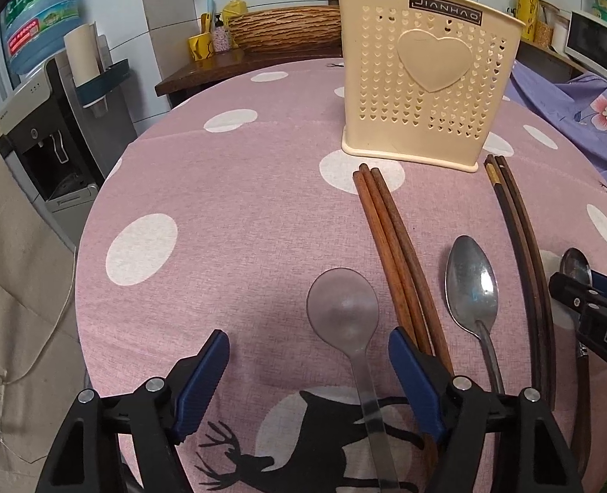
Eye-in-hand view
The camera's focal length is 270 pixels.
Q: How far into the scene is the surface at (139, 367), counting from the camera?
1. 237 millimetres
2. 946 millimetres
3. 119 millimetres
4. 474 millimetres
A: 3
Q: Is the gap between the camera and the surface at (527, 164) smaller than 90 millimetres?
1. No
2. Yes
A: 1
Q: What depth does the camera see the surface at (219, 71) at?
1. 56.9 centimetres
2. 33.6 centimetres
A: 1
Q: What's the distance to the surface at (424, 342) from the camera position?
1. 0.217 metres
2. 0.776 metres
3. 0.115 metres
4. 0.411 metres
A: 3
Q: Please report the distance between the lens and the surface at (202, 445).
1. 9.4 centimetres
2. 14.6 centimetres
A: 1
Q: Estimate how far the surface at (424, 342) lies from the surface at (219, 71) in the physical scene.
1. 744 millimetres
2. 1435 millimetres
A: 1
